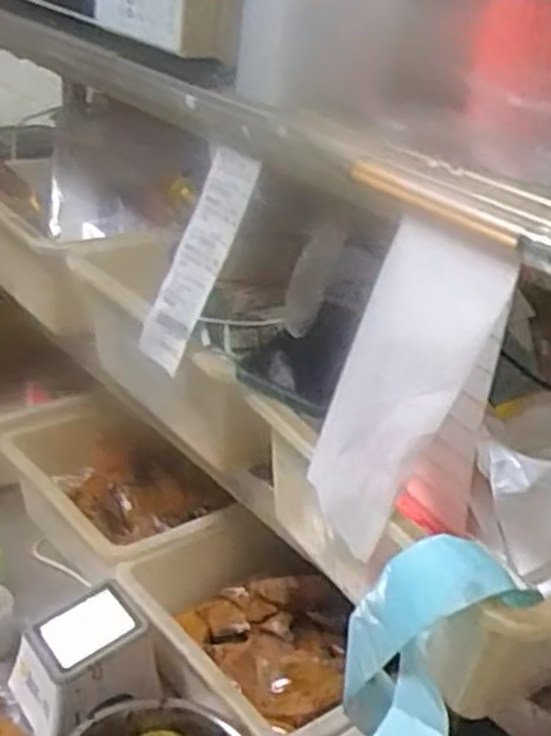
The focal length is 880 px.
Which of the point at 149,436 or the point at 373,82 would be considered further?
the point at 149,436

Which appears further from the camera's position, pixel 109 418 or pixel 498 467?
pixel 109 418

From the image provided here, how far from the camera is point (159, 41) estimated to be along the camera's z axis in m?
0.650

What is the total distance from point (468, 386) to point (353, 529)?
0.107 m

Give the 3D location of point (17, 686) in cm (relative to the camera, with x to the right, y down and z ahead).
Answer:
(-25.6, 31.7, 84.0)

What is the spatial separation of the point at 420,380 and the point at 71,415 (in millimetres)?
686

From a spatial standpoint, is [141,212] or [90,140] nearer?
[141,212]

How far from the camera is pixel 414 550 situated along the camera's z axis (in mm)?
475

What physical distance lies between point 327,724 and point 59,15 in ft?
2.145

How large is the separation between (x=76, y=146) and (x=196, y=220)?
502 millimetres

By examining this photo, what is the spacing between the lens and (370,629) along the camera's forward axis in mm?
510

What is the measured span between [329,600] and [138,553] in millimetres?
209

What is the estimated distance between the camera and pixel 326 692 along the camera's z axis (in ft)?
2.650

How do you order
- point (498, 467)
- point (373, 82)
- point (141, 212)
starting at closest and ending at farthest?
point (498, 467), point (373, 82), point (141, 212)

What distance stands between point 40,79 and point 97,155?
513 millimetres

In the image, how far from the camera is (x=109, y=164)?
108.2 centimetres

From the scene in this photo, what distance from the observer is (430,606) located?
0.463m

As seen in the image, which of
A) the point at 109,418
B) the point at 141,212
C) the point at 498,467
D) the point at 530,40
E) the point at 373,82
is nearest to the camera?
the point at 498,467

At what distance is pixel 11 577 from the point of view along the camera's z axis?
38.83 inches

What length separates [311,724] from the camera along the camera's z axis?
736 mm

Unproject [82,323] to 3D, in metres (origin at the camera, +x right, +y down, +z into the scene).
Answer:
(-0.201, -0.046, 0.910)

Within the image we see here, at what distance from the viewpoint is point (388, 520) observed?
507 mm

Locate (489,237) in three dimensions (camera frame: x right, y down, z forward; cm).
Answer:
(11.3, -6.9, 48.0)
